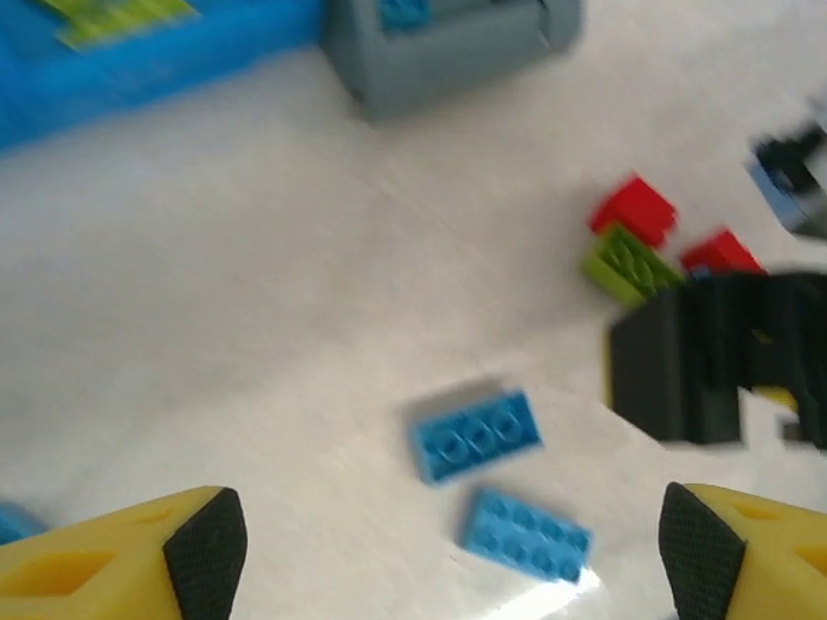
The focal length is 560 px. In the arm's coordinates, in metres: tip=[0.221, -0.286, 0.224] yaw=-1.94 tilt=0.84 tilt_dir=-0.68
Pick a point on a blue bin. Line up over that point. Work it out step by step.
Blue bin: at (261, 7)
Spot straight below the gripper: (319, 503)
Gap right in the image ≈ -0.051 m
Gap up in the image ≈ 0.234 m
Image right, in the arm's axes = (cos(yaw), sin(yaw)) = (cos(-1.94), sin(-1.94)) = (-0.361, -0.933)
Image up, in the arm's axes = (-sin(yaw), cos(yaw)) = (0.933, -0.361)
Move = gap right * image right + gap up * image up = -0.051 * (-0.361, -0.933) + 0.234 * (0.933, -0.361) = (0.237, -0.037) m
Target = tip + move = (0.221, -0.286) + (0.237, -0.037) = (0.458, -0.323) m
Distance to move = sqrt(0.237^2 + (-0.037)^2) = 0.240 m
Lined up before the move (within 0.02 m)? 0.240 >= 0.02, so no
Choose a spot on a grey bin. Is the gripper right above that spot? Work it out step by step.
Grey bin: at (501, 14)
Spot straight below the gripper: (319, 503)
Gap right in the image ≈ 0.077 m
Gap up in the image ≈ 0.260 m
Image right, in the arm's axes = (cos(yaw), sin(yaw)) = (cos(-1.94), sin(-1.94)) = (-0.361, -0.933)
Image up, in the arm's axes = (-sin(yaw), cos(yaw)) = (0.933, -0.361)
Move = gap right * image right + gap up * image up = 0.077 * (-0.361, -0.933) + 0.260 * (0.933, -0.361) = (0.215, -0.166) m
Target = tip + move = (0.221, -0.286) + (0.215, -0.166) = (0.436, -0.452) m
Distance to move = sqrt(0.215^2 + (-0.166)^2) = 0.272 m
Lined up (within 0.02 m)? 0.272 >= 0.02, so no
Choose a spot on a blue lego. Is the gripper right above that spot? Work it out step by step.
Blue lego: at (520, 536)
Spot straight below the gripper: (319, 503)
Gap right in the image ≈ 0.098 m
Gap up in the image ≈ -0.017 m
Image right, in the arm's axes = (cos(yaw), sin(yaw)) = (cos(-1.94), sin(-1.94)) = (-0.361, -0.933)
Image up, in the arm's axes = (-sin(yaw), cos(yaw)) = (0.933, -0.361)
Move = gap right * image right + gap up * image up = 0.098 * (-0.361, -0.933) + (-0.017) * (0.933, -0.361) = (-0.051, -0.085) m
Target = tip + move = (0.221, -0.286) + (-0.051, -0.085) = (0.170, -0.371) m
Distance to move = sqrt((-0.051)^2 + (-0.085)^2) = 0.099 m
Lined up (within 0.02 m)? 0.099 >= 0.02, so no
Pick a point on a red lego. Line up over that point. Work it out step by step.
Red lego: at (636, 206)
Spot straight below the gripper: (319, 503)
Gap right in the image ≈ 0.176 m
Gap up in the image ≈ 0.170 m
Image right, in the arm's axes = (cos(yaw), sin(yaw)) = (cos(-1.94), sin(-1.94)) = (-0.361, -0.933)
Image up, in the arm's axes = (-sin(yaw), cos(yaw)) = (0.933, -0.361)
Move = gap right * image right + gap up * image up = 0.176 * (-0.361, -0.933) + 0.170 * (0.933, -0.361) = (0.095, -0.226) m
Target = tip + move = (0.221, -0.286) + (0.095, -0.226) = (0.316, -0.512) m
Distance to move = sqrt(0.095^2 + (-0.226)^2) = 0.245 m
Lined up before the move (within 0.02 m)? 0.245 >= 0.02, so no
